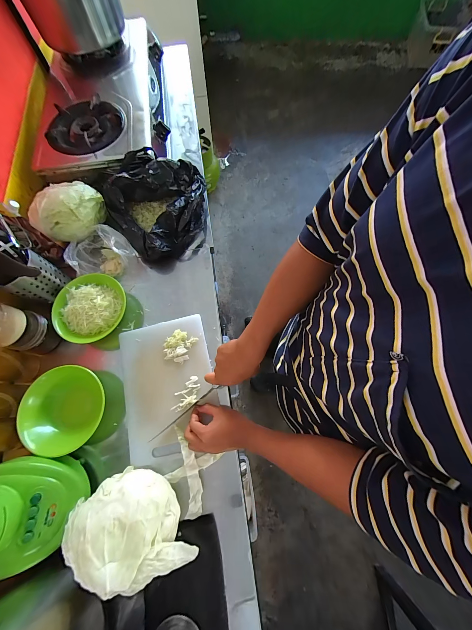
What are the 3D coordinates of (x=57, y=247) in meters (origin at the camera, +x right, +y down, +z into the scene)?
(-0.478, -0.180, 0.629)

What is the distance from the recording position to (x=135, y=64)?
2.504ft

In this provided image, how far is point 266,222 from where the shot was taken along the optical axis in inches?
62.65

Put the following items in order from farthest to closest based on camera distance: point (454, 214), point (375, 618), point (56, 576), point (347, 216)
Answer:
point (375, 618) → point (56, 576) → point (347, 216) → point (454, 214)

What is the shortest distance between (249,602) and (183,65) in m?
1.563

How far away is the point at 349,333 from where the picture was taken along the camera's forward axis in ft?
0.908

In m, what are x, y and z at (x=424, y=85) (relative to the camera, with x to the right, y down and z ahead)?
(0.173, -0.210, 0.216)

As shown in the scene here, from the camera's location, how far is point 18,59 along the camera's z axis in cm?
71.6

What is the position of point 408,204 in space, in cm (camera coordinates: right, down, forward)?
(14.7, -9.4, 20.0)

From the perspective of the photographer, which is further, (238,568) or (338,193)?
(238,568)

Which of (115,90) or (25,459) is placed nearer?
(25,459)

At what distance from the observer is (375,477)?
28.5 centimetres

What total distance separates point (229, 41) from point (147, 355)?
8.866ft

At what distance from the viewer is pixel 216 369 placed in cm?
49.3

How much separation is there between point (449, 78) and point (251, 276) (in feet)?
4.255

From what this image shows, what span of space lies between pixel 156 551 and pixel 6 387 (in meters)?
0.437

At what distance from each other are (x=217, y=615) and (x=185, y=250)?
0.763 metres

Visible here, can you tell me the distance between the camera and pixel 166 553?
385 millimetres

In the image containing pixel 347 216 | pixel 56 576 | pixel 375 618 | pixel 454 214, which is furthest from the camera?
pixel 375 618

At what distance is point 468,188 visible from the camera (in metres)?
0.166

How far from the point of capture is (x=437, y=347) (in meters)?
0.183

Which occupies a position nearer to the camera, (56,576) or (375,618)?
(56,576)

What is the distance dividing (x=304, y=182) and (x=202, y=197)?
4.301ft
